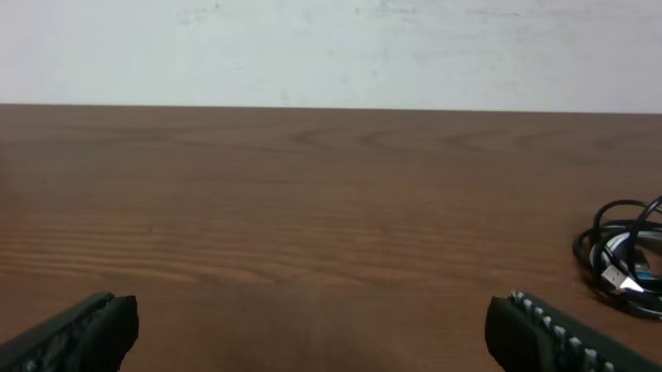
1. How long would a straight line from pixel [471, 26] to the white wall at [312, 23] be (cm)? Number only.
21.8
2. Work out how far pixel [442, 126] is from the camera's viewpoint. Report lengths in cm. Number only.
57.4
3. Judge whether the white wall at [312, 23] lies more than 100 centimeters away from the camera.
No
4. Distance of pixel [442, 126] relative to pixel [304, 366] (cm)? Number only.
40.8
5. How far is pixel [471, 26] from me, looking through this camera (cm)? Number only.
55.5
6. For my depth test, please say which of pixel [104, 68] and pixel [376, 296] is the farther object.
pixel [104, 68]
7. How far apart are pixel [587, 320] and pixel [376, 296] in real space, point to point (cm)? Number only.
15.3
